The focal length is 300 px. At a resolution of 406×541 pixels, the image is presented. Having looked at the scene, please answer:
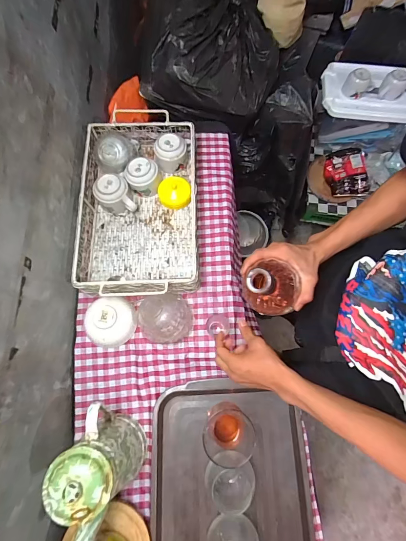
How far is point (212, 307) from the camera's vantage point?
2.183ft

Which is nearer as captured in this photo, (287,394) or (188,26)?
(287,394)

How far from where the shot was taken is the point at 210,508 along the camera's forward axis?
570 millimetres

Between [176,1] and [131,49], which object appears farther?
[131,49]

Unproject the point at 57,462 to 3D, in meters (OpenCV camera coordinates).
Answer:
(-0.210, 0.278, 0.444)

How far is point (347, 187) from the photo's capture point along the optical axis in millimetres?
1069

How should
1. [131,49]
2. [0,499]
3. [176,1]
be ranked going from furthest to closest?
[131,49], [176,1], [0,499]

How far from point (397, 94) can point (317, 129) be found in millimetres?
287

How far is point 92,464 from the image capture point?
0.44 meters

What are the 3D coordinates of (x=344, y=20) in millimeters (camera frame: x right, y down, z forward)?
(534, -945, 1083)

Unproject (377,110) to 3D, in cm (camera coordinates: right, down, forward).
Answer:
(62.1, -56.8, 101.6)

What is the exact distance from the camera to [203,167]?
30.32 inches

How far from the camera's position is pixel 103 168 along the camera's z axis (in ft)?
2.40

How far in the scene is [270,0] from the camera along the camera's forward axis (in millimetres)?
809

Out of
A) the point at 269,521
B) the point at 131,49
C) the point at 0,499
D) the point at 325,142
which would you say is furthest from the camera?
the point at 325,142

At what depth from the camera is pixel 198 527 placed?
0.57 m

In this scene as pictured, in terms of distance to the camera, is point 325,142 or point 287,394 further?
point 325,142

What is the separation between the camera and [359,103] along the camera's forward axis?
1.01 metres

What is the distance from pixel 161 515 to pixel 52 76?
34.73 inches

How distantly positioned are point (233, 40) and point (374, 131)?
2.150ft

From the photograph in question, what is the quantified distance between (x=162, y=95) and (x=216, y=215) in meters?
0.33

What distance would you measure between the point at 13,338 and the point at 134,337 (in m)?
0.24

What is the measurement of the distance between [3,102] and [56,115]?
0.17 meters
